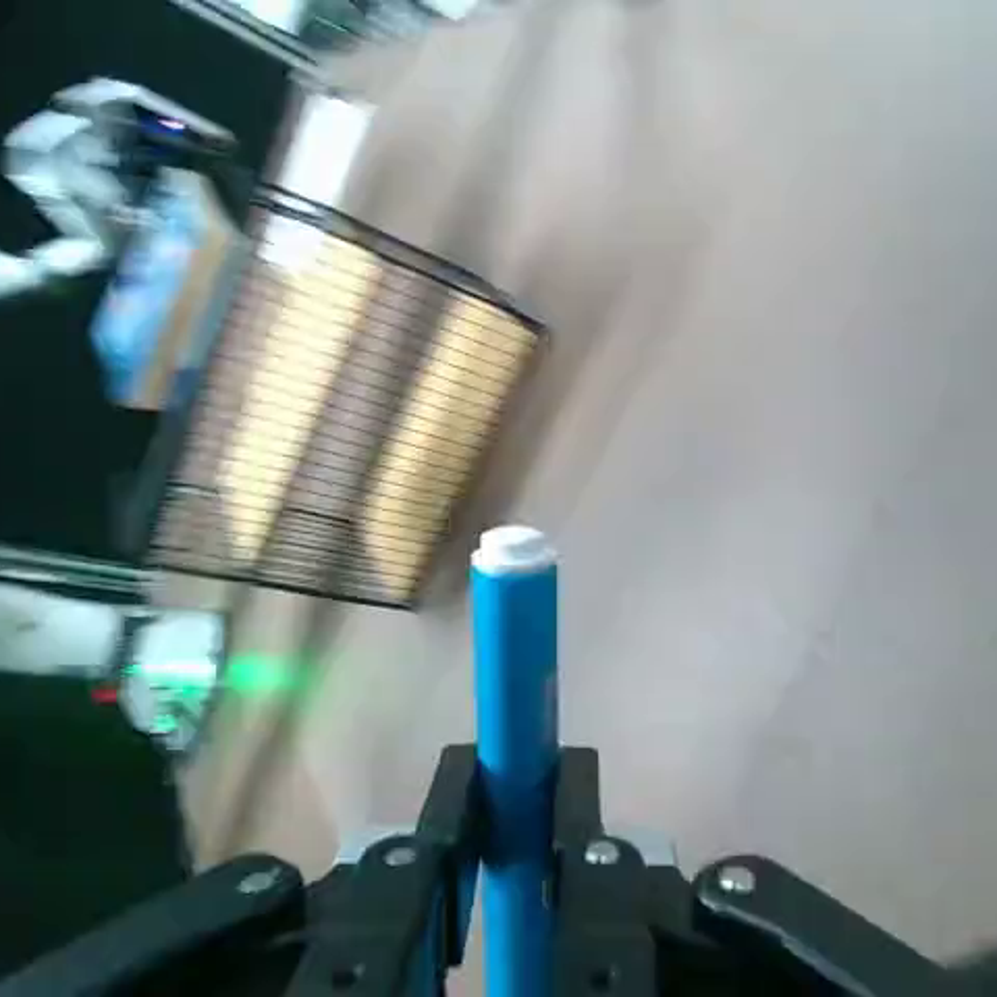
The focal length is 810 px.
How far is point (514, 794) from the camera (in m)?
0.136
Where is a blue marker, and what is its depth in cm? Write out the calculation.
Pixel: (516, 559)
Edge pixels: (478, 761), (555, 760)
Span in pixels = √((555 - 478)² + (761 - 760)²) = 77 px
Real span ≈ 1.3 cm
Depth = focal length × real span / span in pixels = 810 × 1.3 / 77 = 13.7 cm
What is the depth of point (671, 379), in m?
0.560
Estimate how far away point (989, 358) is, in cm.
37.7
